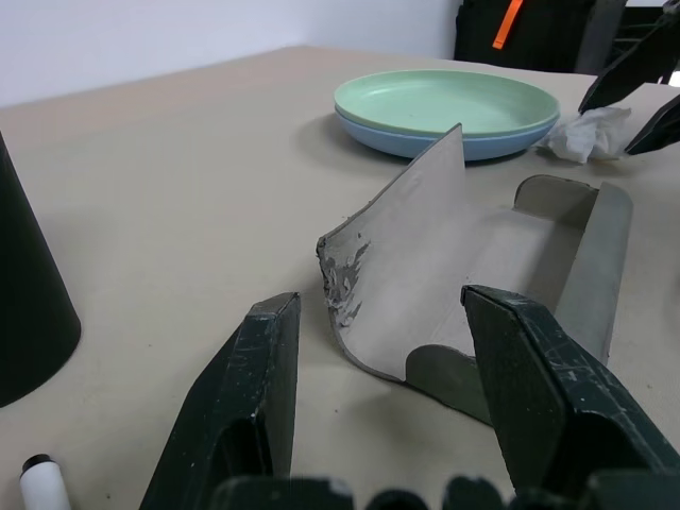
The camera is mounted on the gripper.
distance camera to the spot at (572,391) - 2.5 in
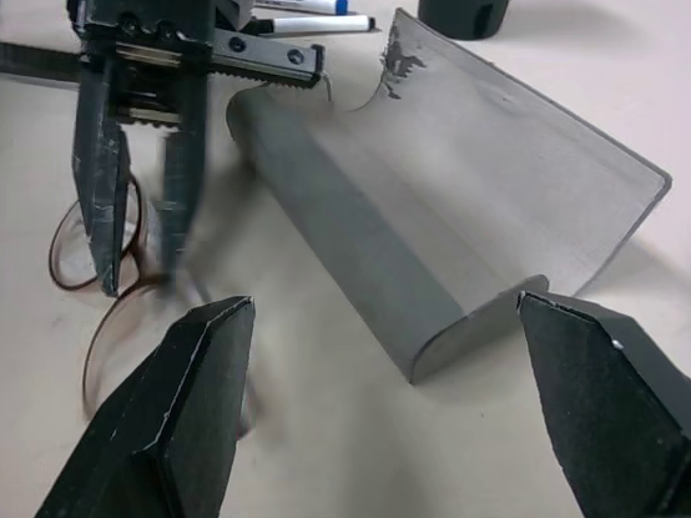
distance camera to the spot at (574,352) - 3.3 in
